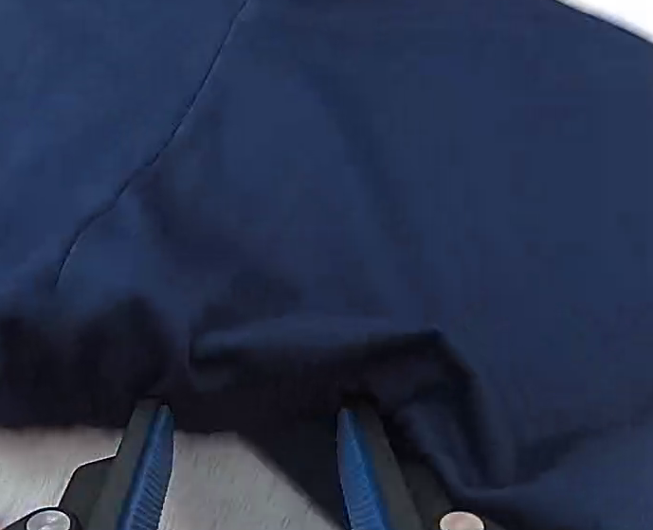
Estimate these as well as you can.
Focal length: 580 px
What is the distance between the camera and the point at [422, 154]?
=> 0.155 meters.
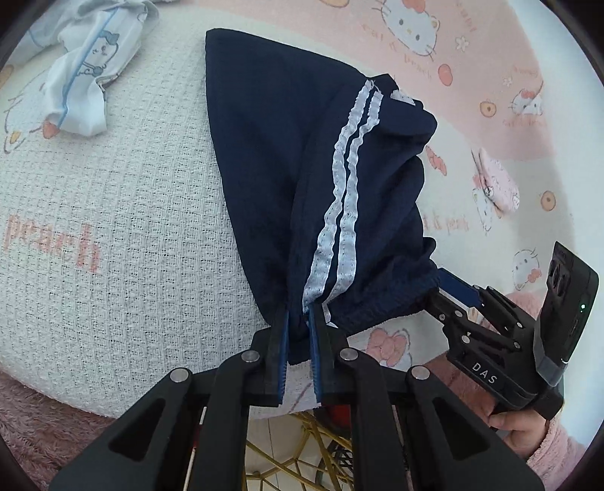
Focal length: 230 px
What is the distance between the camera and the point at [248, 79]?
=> 0.133 meters.
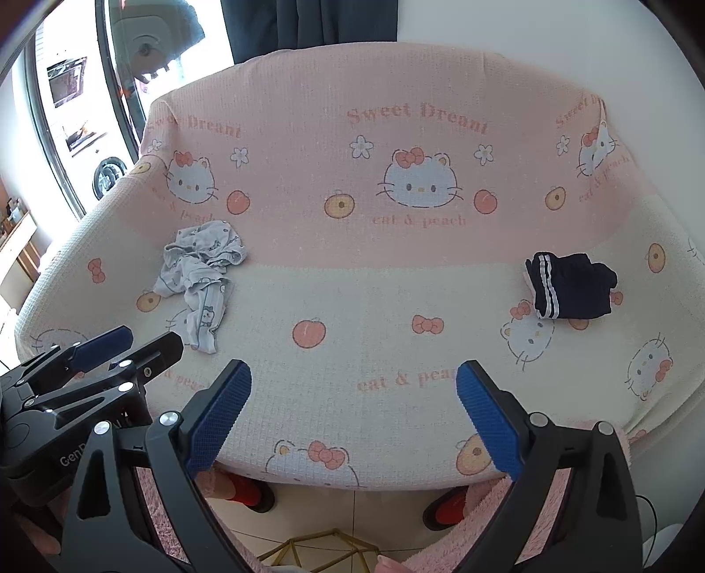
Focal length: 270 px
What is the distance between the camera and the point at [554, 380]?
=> 0.325 meters.
